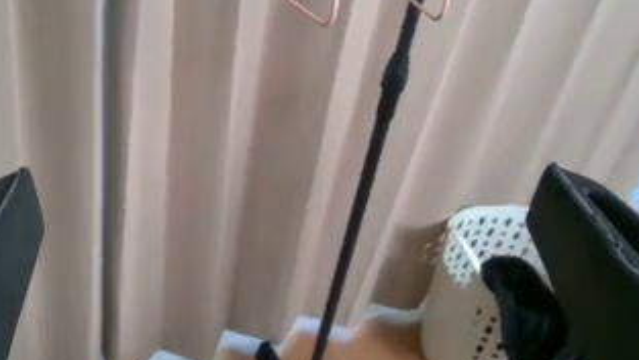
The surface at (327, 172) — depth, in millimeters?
It's 1313 mm away.
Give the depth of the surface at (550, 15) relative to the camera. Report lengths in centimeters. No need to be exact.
It's roughly 135 cm from the lens.
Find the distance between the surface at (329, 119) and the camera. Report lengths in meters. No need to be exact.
Roughly 1.23 m from the viewpoint.
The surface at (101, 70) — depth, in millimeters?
It's about 959 mm away.
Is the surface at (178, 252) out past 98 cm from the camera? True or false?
True
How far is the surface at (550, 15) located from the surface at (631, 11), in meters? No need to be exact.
Looks like 0.21 m.
